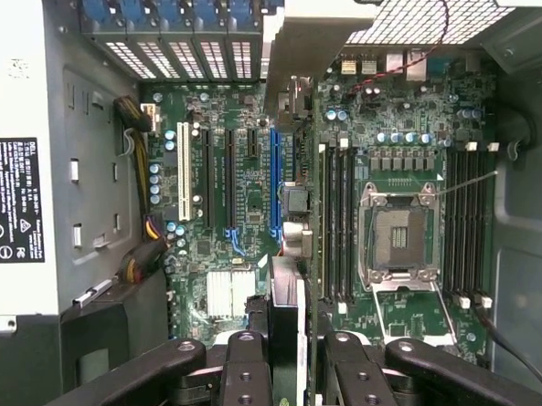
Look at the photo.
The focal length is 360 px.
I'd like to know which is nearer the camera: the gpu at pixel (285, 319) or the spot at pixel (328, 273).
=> The gpu at pixel (285, 319)
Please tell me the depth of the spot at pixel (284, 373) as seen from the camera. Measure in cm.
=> About 11.6 centimeters
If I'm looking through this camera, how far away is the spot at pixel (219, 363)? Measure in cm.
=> About 10.3 centimeters
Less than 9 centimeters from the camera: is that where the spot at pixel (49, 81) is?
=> No
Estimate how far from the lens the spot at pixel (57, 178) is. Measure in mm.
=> About 188 millimeters
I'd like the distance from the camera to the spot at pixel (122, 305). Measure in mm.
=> About 218 millimeters
